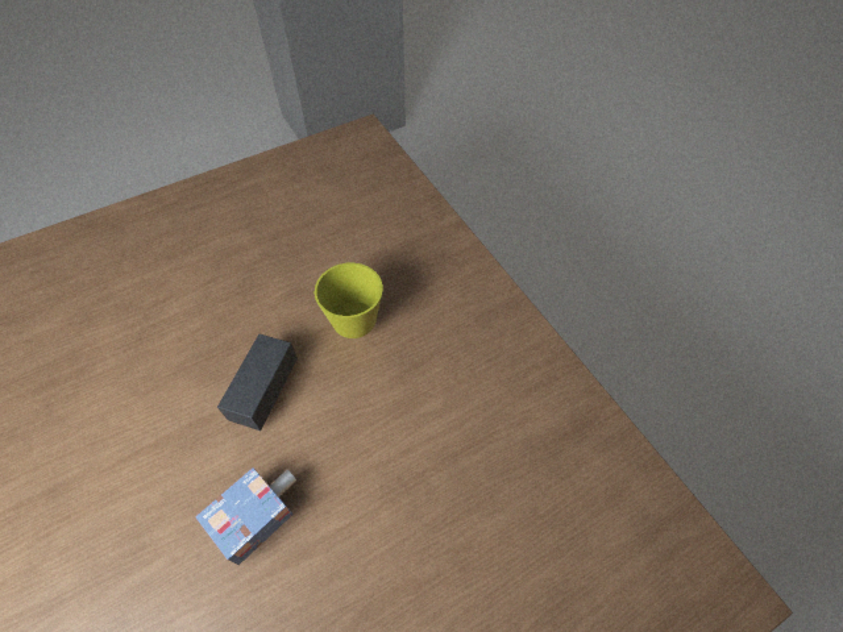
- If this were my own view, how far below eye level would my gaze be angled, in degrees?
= 57
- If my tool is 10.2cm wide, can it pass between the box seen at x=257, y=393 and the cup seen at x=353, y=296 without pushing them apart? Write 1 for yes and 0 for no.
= 0
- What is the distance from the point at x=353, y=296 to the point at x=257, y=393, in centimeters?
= 20.2
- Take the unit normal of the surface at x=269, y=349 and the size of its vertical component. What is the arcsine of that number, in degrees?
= 90
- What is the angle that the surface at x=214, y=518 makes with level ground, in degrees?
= 0
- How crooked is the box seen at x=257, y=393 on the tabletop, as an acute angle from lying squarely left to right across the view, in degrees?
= 72
